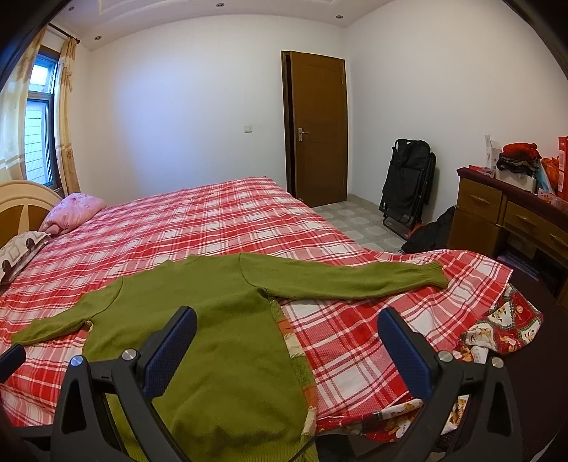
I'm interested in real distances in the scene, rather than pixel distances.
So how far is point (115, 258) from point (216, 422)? ~25.4 in.
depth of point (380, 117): ~79.2 in.
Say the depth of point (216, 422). ~7.9 in.
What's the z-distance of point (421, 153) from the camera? ~60.1 in.
